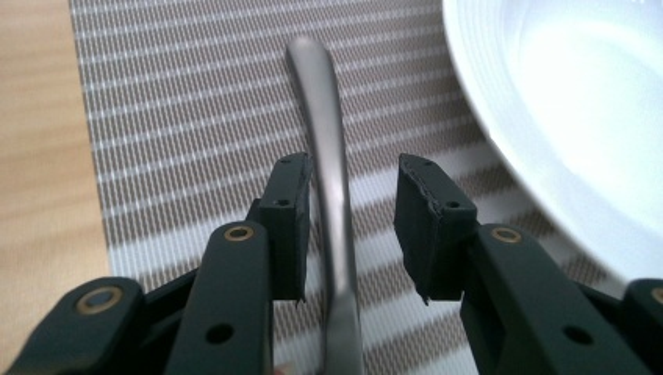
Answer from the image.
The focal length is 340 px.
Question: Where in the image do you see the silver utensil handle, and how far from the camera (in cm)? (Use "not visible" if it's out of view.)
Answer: (324, 102), 13.7 cm

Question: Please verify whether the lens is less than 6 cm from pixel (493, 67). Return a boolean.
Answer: false

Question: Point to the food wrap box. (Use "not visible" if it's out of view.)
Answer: not visible

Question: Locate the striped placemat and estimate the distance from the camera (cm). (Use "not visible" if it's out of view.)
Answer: (180, 94), 13.1 cm

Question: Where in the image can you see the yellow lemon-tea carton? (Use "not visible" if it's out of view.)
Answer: not visible

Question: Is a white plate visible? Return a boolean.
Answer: true

